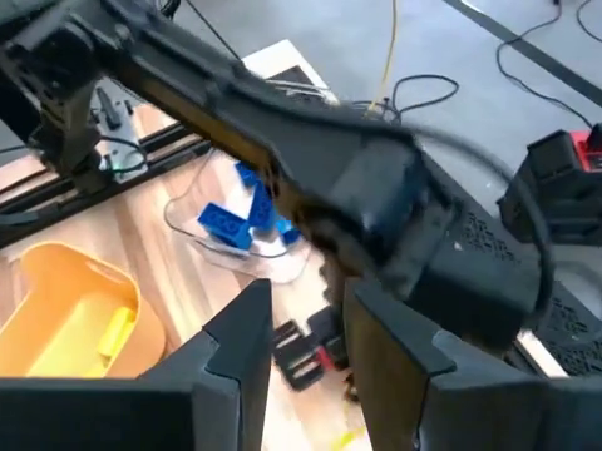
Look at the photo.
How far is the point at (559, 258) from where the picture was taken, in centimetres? The depth is 138.4 centimetres.
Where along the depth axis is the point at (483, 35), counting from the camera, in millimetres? Approximately 1961 millimetres.
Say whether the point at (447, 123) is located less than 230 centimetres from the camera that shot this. Yep
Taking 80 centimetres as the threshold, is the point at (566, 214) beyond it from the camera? Yep
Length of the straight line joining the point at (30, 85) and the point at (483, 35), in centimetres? Somewhere around 212.4 centimetres.
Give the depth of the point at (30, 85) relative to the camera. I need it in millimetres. The camera is 293 millimetres from the point at (30, 85).
